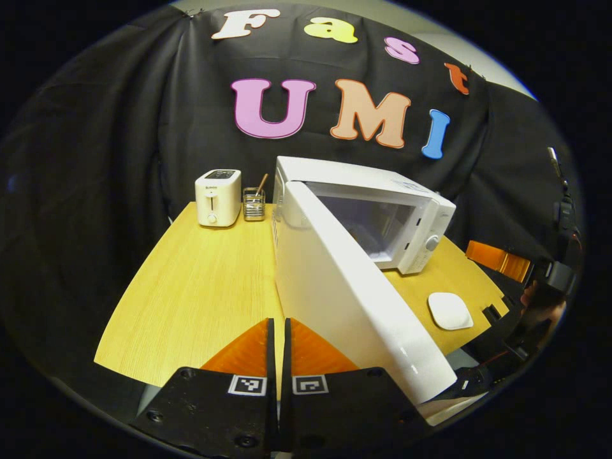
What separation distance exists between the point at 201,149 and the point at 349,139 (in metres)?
0.583

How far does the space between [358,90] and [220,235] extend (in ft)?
2.540

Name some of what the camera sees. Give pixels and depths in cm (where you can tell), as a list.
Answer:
- wooden table (191, 299): 31.5 cm
- white toaster (218, 197): 53.7 cm
- white microwave (414, 223): 43.9 cm
- empty white dish (449, 310)

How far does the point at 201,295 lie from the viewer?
1.088 ft

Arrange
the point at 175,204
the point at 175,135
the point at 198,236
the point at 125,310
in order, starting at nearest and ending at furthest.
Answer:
the point at 125,310 < the point at 198,236 < the point at 175,135 < the point at 175,204

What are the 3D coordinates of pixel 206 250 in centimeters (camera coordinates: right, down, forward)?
(-24.8, 6.1, 46.2)

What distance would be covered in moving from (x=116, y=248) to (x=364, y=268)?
729 millimetres

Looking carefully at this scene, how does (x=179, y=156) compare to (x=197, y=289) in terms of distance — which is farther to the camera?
(x=179, y=156)

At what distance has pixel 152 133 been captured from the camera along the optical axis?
518 millimetres

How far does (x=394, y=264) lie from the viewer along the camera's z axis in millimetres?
508

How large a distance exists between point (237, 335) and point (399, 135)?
929 millimetres

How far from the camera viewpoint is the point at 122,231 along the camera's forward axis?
0.483 metres

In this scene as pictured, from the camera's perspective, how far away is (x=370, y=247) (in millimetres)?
541

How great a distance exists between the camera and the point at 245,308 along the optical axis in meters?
0.334

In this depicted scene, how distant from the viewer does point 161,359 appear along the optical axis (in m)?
0.184

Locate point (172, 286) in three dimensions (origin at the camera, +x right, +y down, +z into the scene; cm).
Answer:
(-26.3, 13.0, 32.7)

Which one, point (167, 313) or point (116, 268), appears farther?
point (116, 268)

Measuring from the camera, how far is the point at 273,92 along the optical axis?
0.596 metres
